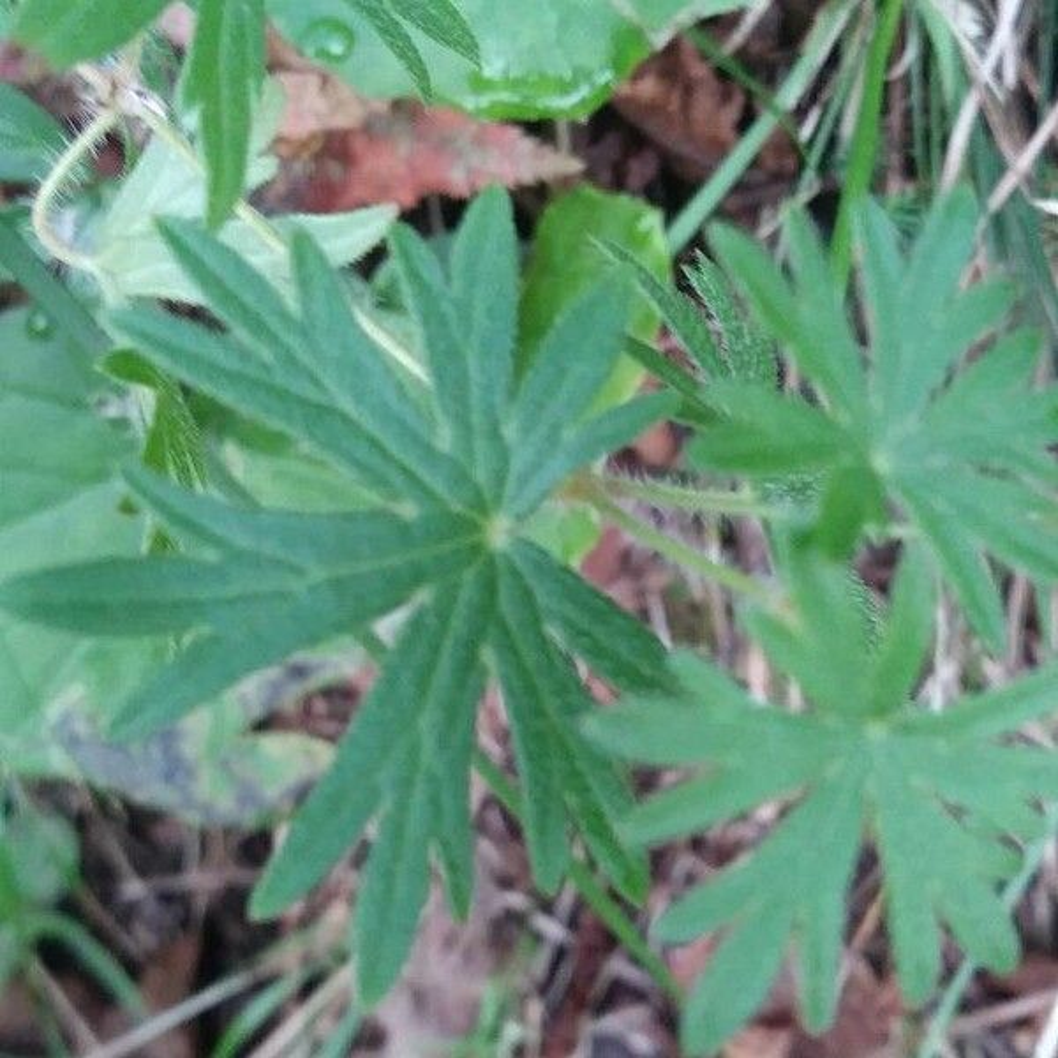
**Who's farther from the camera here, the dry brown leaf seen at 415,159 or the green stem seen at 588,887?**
Measured from the camera, the farther of the dry brown leaf seen at 415,159 and the green stem seen at 588,887 is the dry brown leaf.

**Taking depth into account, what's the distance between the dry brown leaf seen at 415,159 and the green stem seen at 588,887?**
The distance of the dry brown leaf seen at 415,159 from the green stem seen at 588,887 is about 8.8 centimetres.

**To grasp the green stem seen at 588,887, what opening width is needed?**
The true width of the green stem seen at 588,887 is 0.2 centimetres.

